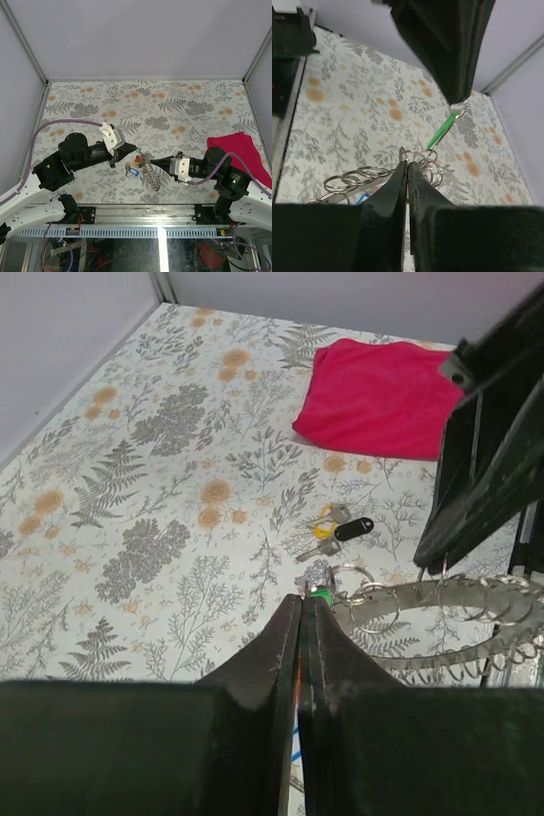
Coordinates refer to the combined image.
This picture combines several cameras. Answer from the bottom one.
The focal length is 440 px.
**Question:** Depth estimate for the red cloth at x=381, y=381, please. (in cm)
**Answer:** 62.2 cm

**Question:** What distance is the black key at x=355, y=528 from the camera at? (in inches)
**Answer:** 20.2 in

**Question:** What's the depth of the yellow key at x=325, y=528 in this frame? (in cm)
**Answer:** 52.6 cm

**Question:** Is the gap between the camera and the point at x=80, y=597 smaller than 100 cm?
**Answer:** Yes

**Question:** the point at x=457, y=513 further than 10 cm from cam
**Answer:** Yes

